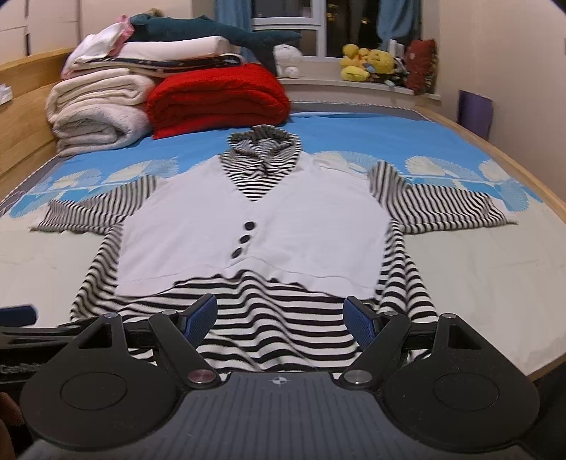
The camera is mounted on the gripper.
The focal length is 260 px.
Seen from the camera, the spot at [92, 146] lies at a depth of 91.8 cm.
The actual distance between the spot at [161, 196] and the spot at [92, 146] is close to 78.9 cm.
Seen from the camera, the spot at [332, 366] lies at a depth of 23.7 cm.
Measured from the camera, the closer of the spot at [134, 50] and the spot at [161, 196] is the spot at [161, 196].
Measured from the camera, the spot at [358, 254] is 37.0 cm away.
Taking depth into account, the spot at [134, 50] and the spot at [358, 254] are 123.7 cm apart.
The depth of the spot at [346, 31] minus the depth of the spot at [139, 74] comes out to 87.6 cm.
